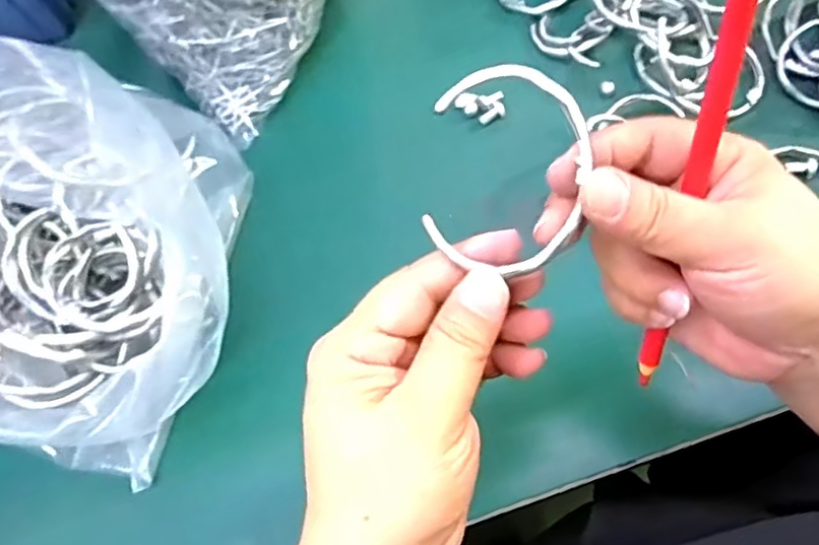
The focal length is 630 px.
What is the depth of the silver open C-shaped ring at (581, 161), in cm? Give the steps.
Edge pixels: (507, 63), (507, 280)
Physical size ≈ 7.1 cm
Size in the image = 280 − 63 = 217 px
Distance = focal length × physical size / size in the image = 630 × 7.1 / 217 = 20.6 cm
